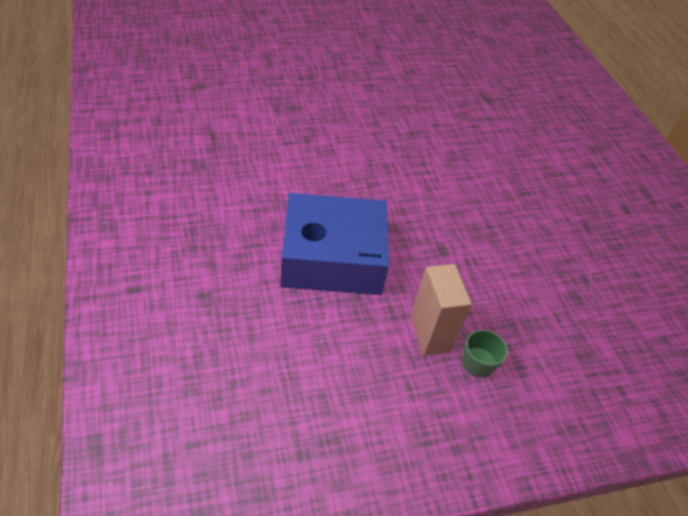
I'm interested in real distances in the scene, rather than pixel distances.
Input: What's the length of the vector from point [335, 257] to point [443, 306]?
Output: 149mm.
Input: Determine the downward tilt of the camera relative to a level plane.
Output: 49°.
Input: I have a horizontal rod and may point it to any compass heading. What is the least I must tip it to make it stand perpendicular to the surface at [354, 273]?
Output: 0°.
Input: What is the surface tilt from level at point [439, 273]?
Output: 0°.
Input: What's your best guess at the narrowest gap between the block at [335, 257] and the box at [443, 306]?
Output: 45mm.
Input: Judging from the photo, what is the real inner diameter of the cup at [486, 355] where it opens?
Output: 44mm.
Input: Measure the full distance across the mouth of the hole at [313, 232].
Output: 31mm.
